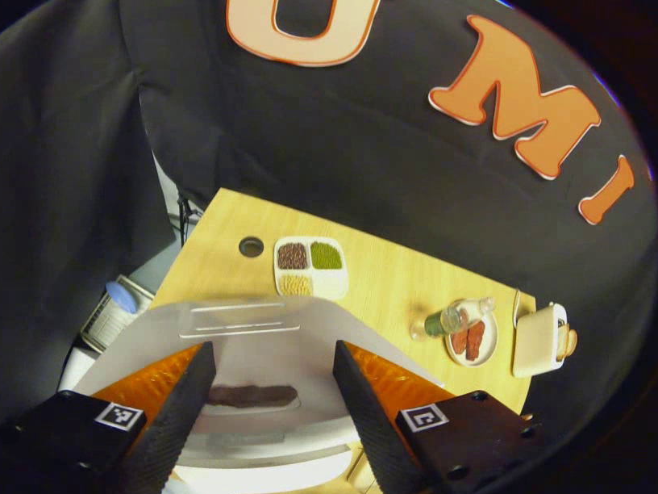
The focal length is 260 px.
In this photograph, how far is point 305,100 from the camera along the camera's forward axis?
492 mm

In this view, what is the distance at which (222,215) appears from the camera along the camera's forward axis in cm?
64.4

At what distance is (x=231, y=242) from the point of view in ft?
1.977

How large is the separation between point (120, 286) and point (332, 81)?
3.949ft

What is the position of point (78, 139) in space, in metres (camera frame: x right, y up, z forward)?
(-0.611, 0.329, 0.361)

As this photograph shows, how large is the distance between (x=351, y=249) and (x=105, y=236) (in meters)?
0.845

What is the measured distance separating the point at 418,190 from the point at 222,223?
507 millimetres

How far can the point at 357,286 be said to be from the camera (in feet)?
2.026

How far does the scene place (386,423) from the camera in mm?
74

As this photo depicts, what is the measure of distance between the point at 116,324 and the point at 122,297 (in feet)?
0.569

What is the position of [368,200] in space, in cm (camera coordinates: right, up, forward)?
(11.0, 14.2, 69.1)

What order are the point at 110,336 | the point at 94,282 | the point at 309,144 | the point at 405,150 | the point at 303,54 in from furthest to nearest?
the point at 110,336
the point at 94,282
the point at 309,144
the point at 405,150
the point at 303,54

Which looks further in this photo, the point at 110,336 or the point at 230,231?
the point at 110,336

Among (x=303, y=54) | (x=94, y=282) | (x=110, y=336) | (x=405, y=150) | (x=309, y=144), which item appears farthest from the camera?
(x=110, y=336)

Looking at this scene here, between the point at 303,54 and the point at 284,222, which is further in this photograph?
the point at 284,222

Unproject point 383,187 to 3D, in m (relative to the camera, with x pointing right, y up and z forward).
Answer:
(0.143, 0.168, 0.632)

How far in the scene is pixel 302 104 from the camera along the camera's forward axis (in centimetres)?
50.4

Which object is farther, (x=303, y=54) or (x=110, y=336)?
(x=110, y=336)

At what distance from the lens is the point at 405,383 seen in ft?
0.340

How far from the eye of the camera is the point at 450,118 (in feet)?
1.365

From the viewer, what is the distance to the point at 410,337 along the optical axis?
0.569 metres

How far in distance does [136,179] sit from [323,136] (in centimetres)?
71.4

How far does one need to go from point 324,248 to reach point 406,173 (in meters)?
0.288
